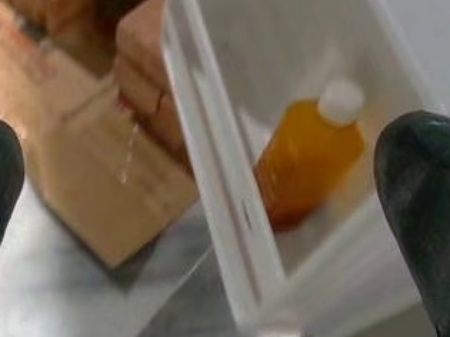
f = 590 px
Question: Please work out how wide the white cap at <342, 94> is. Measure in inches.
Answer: Approximately 1.2 in.

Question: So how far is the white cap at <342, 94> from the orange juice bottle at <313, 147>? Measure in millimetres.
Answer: Approximately 44 mm.

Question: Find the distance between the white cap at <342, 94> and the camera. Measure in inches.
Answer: Approximately 16.2 in.

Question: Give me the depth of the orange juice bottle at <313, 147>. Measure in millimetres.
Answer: Approximately 428 mm.

